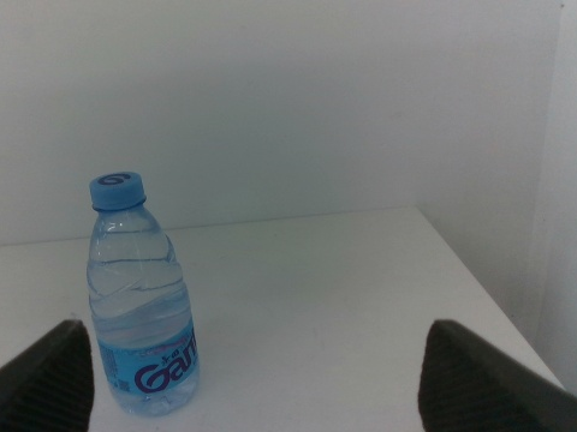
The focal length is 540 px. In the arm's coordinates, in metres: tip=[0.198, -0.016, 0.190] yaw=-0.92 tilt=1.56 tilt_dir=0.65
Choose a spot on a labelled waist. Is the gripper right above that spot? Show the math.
Labelled waist: pixel (144, 360)
Spot straight below the gripper: below the picture
Offset right in the picture ≈ -0.073 m
Offset up in the picture ≈ 0.191 m
Picture right, in the arm's axes = (cos(yaw), sin(yaw)) = (cos(-0.92), sin(-0.92)) = (0.606, -0.796)
Picture up, in the arm's axes = (-sin(yaw), cos(yaw)) = (0.796, 0.606)
Move = offset right × picture right + offset up × picture up = -0.073 × (0.606, -0.796) + 0.191 × (0.796, 0.606) = (0.108, 0.174) m
Target = tip + move = (0.198, -0.016) + (0.108, 0.174) = (0.306, 0.158) m
Length of the move = √(0.108² + 0.174²) = 0.205 m
Lined up (within 0.02 m)? 0.205 ≥ 0.02, so no
